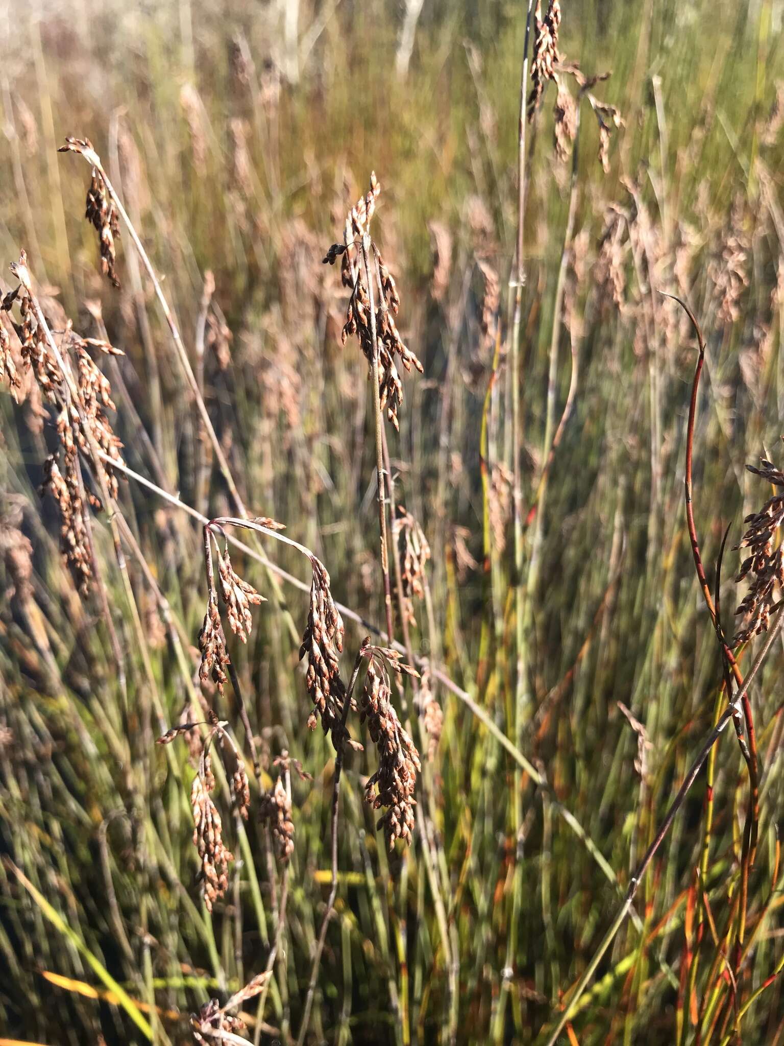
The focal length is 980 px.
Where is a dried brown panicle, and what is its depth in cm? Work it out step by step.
Location: (381, 303)
Edge pixels: (370, 176), (397, 427)
Size in pixels = sqrt((397 - 370)^2 + (427 - 176)^2) = 252 px
True size: about 5.7 cm
Depth = focal length * true size / size in pixels = 980 * 5.7 / 252 = 22.2 cm
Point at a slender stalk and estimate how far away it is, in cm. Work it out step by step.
Location: (377, 436)
Edge pixels: (365, 235), (390, 637)
Size in pixels = sqrt((390 - 365)^2 + (637 - 235)^2) = 403 px
True size: about 9.3 cm
Depth = focal length * true size / size in pixels = 980 * 9.3 / 403 = 22.6 cm
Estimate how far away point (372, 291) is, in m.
0.218
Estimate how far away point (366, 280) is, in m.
0.216
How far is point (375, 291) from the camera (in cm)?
22.1
